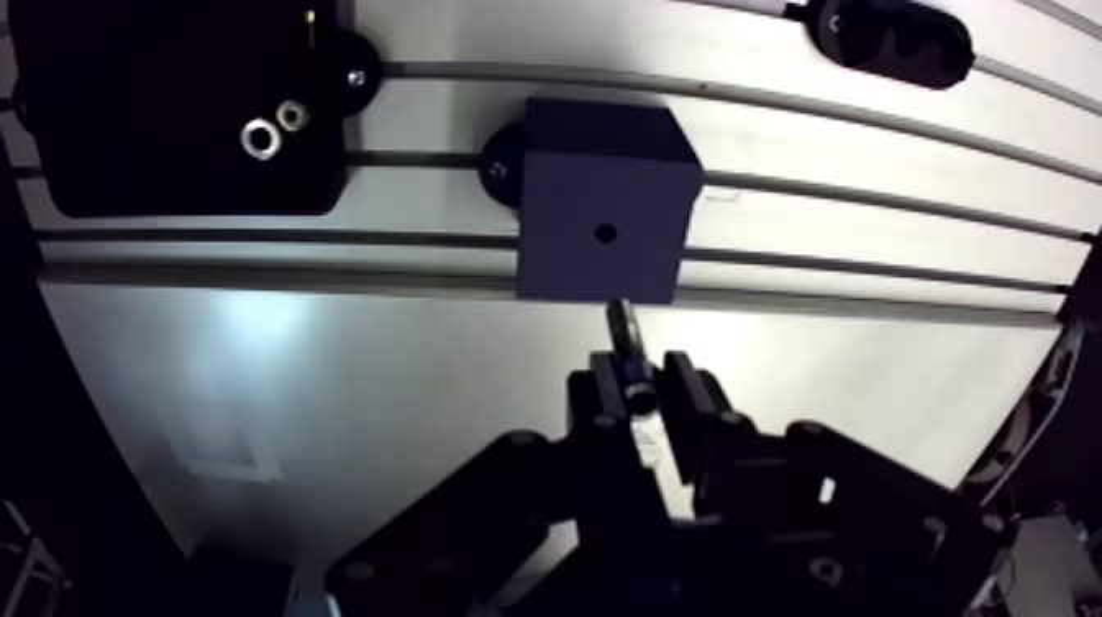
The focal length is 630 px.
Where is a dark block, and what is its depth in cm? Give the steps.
Position in the image: (614, 174)
Edge pixels: (524, 198), (691, 206)
Size in pixels = sqrt((691 - 524)**2 + (206 - 198)**2) = 167 px
True size ~ 7.2 cm
Depth = focal length * true size / size in pixels = 630 * 7.2 / 167 = 27.2 cm
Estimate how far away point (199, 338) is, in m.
0.387
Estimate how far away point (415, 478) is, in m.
0.475
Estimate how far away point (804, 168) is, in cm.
32.4
